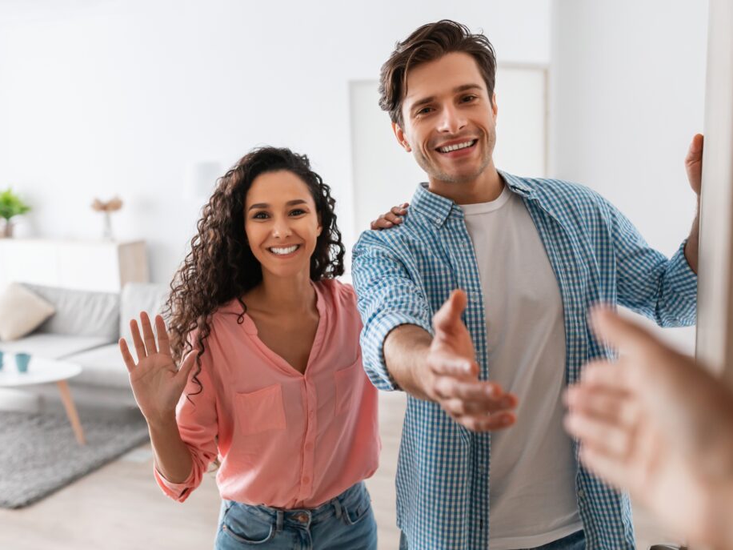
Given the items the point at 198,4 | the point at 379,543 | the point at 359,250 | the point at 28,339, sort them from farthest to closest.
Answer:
1. the point at 198,4
2. the point at 28,339
3. the point at 379,543
4. the point at 359,250

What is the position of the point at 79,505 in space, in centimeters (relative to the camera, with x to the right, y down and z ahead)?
(-118, 94, 289)

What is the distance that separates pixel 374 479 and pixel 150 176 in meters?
3.50

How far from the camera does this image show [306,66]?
4.94m

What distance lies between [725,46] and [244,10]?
5056 mm

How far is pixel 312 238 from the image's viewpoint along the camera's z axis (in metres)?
1.33

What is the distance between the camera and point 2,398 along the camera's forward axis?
395cm

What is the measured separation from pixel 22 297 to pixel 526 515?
13.5ft

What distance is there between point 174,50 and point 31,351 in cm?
254

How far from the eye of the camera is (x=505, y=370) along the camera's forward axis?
1048mm

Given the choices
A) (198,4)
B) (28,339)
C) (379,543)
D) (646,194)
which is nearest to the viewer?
(379,543)

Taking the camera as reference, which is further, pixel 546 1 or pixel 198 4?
pixel 198 4

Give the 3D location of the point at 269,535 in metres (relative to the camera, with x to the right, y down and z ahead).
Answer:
(-0.17, 0.46, 1.26)

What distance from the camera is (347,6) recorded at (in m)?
4.75

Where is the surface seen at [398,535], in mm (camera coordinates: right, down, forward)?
(116, 953, 2582)

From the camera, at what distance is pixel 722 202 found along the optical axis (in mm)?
480

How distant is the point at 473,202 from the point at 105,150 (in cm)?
523

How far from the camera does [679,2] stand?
3126 millimetres

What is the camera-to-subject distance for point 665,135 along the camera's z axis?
11.4 ft

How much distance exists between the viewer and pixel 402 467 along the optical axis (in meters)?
1.12

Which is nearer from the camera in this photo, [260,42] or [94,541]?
[94,541]

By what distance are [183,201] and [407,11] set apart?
223 cm

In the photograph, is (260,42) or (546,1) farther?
(260,42)
